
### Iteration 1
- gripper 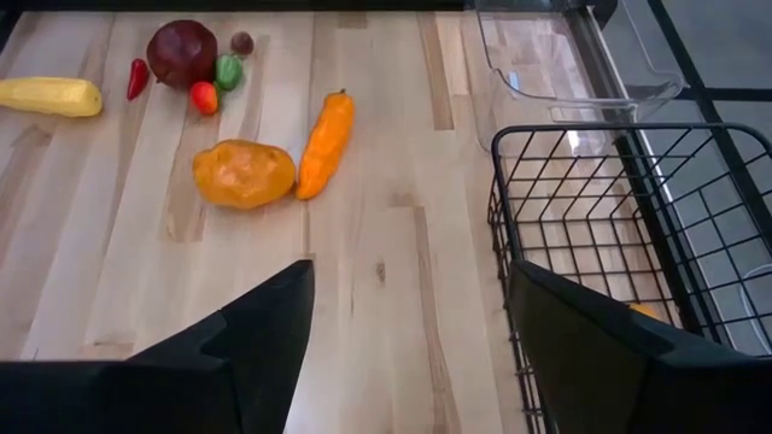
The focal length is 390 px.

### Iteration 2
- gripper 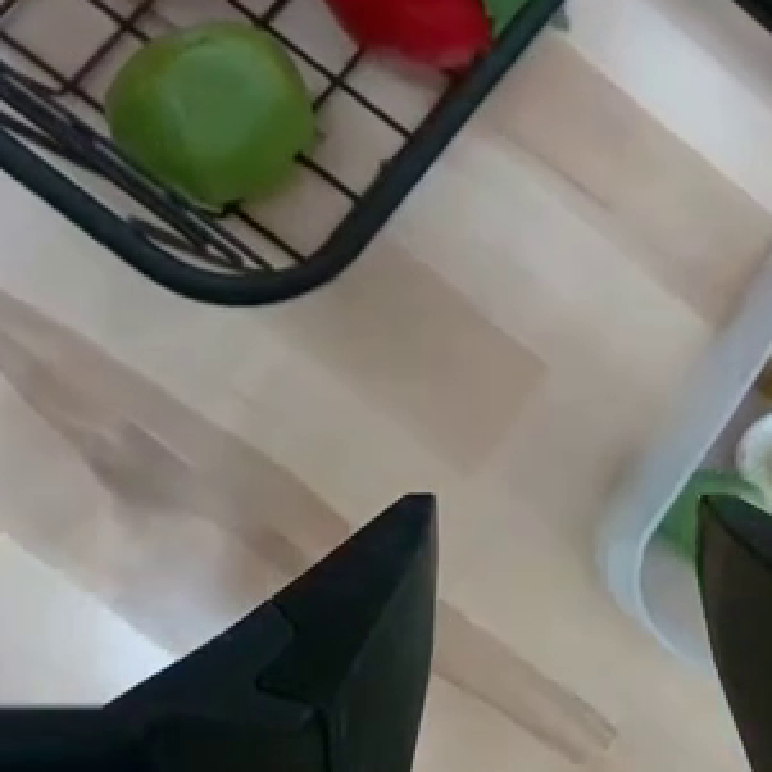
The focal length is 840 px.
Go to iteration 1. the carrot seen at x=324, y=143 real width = 0.038 m.
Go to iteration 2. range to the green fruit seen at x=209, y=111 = 0.208 m.
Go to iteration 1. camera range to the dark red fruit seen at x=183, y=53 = 0.413 m.
